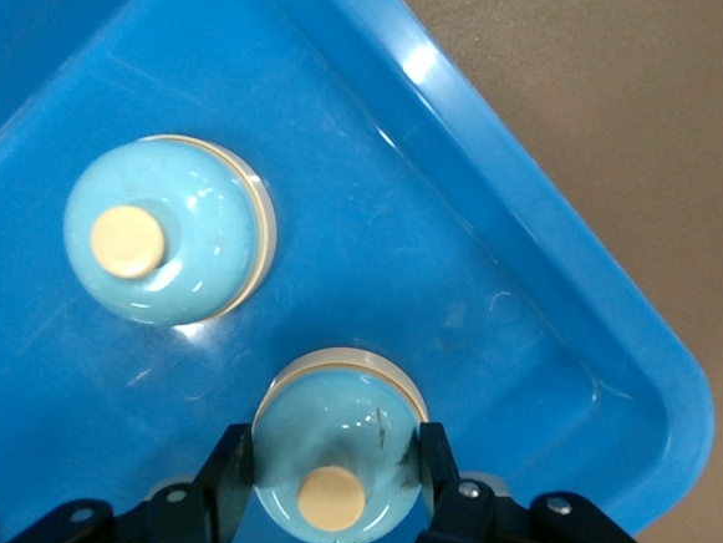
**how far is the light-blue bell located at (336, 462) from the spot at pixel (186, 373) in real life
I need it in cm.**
7.4 cm

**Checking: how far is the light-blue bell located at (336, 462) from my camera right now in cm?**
13.8 cm

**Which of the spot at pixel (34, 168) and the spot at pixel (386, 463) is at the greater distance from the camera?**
the spot at pixel (34, 168)

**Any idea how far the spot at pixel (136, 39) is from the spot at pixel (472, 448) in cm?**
18.9 cm

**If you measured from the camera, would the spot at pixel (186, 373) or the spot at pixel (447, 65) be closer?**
the spot at pixel (447, 65)

